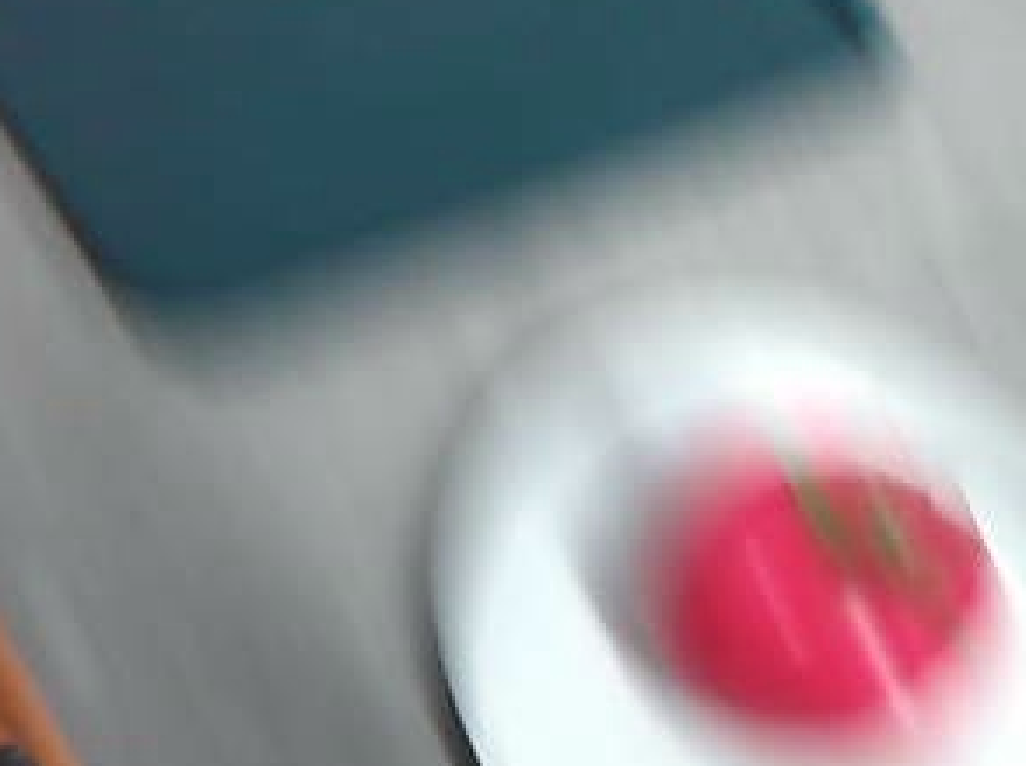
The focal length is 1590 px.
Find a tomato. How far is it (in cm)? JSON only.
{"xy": [828, 589], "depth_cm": 35.6}
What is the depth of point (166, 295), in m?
0.387
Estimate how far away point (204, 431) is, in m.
0.379
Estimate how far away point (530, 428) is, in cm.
39.7
